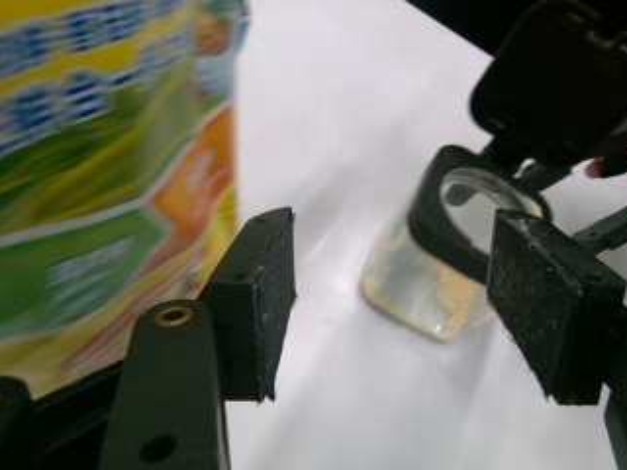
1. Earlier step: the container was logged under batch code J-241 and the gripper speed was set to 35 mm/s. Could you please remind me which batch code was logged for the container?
J-241
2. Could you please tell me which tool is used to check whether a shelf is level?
A spirit level
3. Does the spot at pixel <351, 243> lie farther from the camera than the jar at pixel <439, 269>? (Y/N)
Y
4. Estimate depth: the spot at pixel <330, 73>.
Close to 37.4 centimeters.
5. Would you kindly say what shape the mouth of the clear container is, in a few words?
Round, within a squarish rim
6. which is deeper the spot at pixel <339, 20> or the spot at pixel <475, 159>
The spot at pixel <339, 20>, by depth.
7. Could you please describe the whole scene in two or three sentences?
Two black gripper fingers reach over a white surface, with a colourful printed package on the left. On the right is a clear container with a black rim and some beige material inside. A dark, squarish flap and other black parts are visible near it at the upper right.
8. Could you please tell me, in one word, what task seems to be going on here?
Opening
9. Say the depth of the spot at pixel <351, 255>.
Roughly 27.4 centimeters from the viewpoint.
